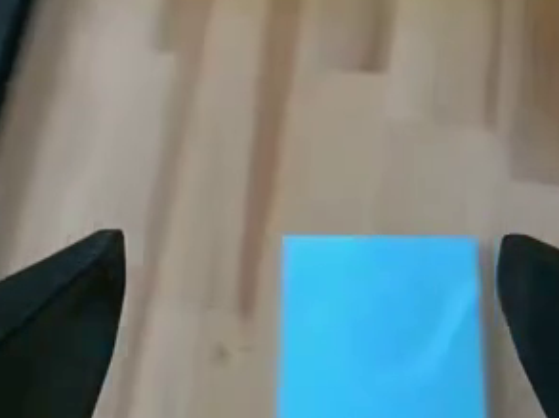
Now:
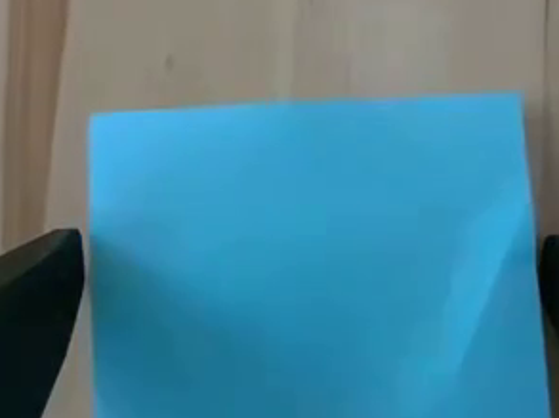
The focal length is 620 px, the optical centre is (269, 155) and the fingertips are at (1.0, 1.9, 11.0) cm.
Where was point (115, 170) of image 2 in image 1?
[295, 263]
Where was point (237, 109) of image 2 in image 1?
[349, 239]
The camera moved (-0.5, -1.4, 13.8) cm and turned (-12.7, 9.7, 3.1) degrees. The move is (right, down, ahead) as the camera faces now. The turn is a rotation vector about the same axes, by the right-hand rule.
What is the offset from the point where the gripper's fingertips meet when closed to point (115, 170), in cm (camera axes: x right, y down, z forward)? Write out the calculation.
In image 1: (295, 263)
Lens distortion: small
Without the rotation = (295, 263) rotated by (12.7, -9.7, -3.1) degrees = (192, 126)
Disparity in x = 192 - 115 = 77 px
Pixels from centre = 192 - 269 = -77 px
Depth = (focal length * move right - pixels from centre * move ahead) / disparity = (620 * (-0.5) - (-77) * 13.8) / 77 = (-310 - (-1062.6)) / 77 = 752.6 / 77 = 9.8 cm
Right of the camera = (x - centre x) * depth / focal length = (115 - 269) * 9.8 / 620 = -2.4 cm
Down from the camera = (y - centre y) * depth / focal length = (170 - 155) * 9.8 / 620 = 0.2 cm
From the fingertips = (right, down, depth) - fingertips = (-2.4, 0.2, 9.8) - (1.0, 1.9, 11.0) = (-3.4, -1.7, -1.2) cm
Between the fingers? no
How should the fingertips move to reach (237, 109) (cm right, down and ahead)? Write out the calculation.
In image 1: (349, 239)
Lens distortion: small, but the point shifts too little to triangulate reliably
Depth: about 10.2 cm
Right of the camera = (x - centre x) * depth / focal length = (237 - 269) * 10.2 / 620 = -0.5 cm
Down from the camera = (y - centre y) * depth / focal length = (109 - 155) * 10.2 / 620 = -0.8 cm
From the fingertips = (right, down, depth) - fingertips = (-0.5, -0.8, 10.2) - (1.0, 1.9, 11.0) = (-1.5, -2.7, -0.8) cm
Between the fingers? no
